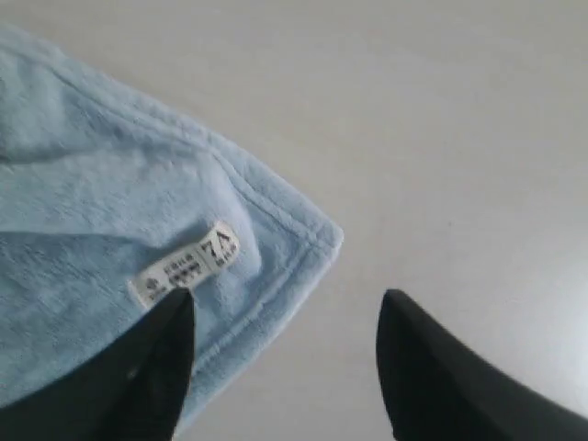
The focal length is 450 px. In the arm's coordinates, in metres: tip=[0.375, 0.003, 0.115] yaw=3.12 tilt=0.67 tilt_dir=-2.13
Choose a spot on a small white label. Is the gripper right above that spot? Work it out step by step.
Small white label: at (188, 265)
Going straight down, the gripper lands at: (196, 307)
Error right in the picture ≈ -0.005 m
Error up in the picture ≈ 0.021 m
Picture right, in the arm's axes = (cos(yaw), sin(yaw)) = (cos(3.12), sin(3.12)) = (-1.000, 0.022)
Picture up, in the arm's axes = (-sin(yaw), cos(yaw)) = (-0.022, -1.000)
Move = error right × picture right + error up × picture up = -0.005 × (-1.000, 0.022) + 0.021 × (-0.022, -1.000) = (0.005, -0.021) m
New position = tip + move = (0.375, 0.003) + (0.005, -0.021) = (0.380, -0.018) m
Distance to move = √(0.005² + (-0.021)²) = 0.022 m
Lined up (within 0.02 m)? 0.022 ≥ 0.02, so no
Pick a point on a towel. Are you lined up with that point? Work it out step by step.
Towel: at (130, 202)
Going straight down, the gripper lands at: (196, 307)
Error right in the picture ≈ -0.036 m
Error up in the picture ≈ 0.051 m
Picture right, in the arm's axes = (cos(yaw), sin(yaw)) = (cos(3.12), sin(3.12)) = (-1.000, 0.022)
Picture up, in the arm's axes = (-sin(yaw), cos(yaw)) = (-0.022, -1.000)
Move = error right × picture right + error up × picture up = -0.036 × (-1.000, 0.022) + 0.051 × (-0.022, -1.000) = (0.035, -0.052) m
New position = tip + move = (0.375, 0.003) + (0.035, -0.052) = (0.410, -0.049) m
Distance to move = √(0.035² + (-0.052)²) = 0.063 m
Lined up (within 0.02 m)? 0.063 ≥ 0.02, so no
